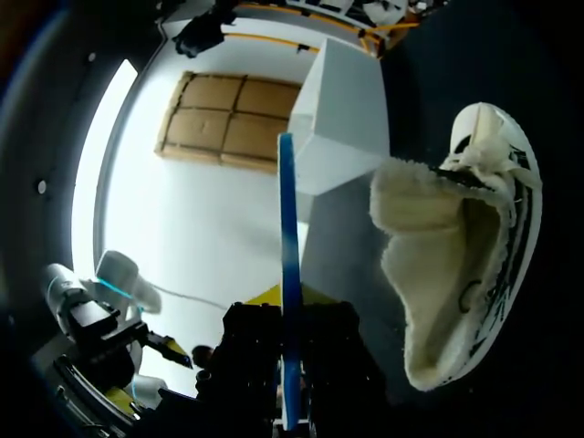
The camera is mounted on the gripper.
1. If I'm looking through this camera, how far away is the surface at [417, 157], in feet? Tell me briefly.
0.7ft from the camera.
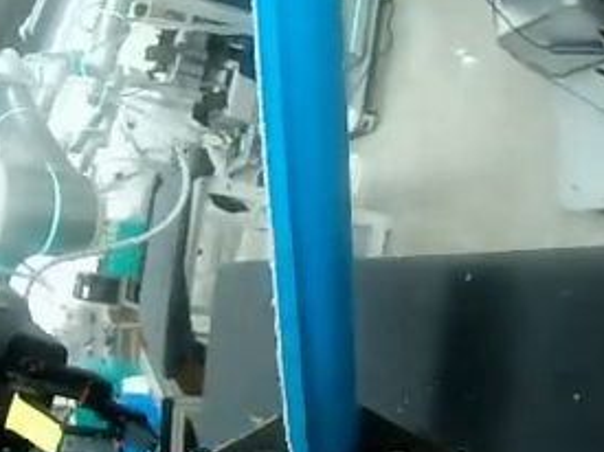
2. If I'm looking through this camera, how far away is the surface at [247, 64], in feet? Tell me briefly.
7.6ft from the camera.
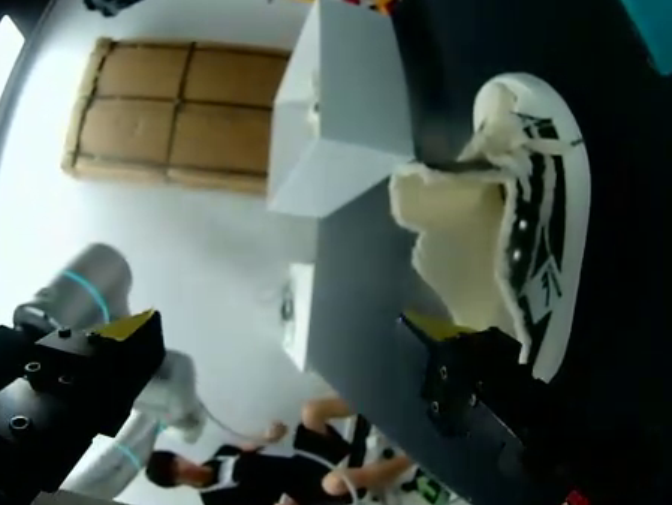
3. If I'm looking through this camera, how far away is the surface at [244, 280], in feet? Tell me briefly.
5.0ft from the camera.
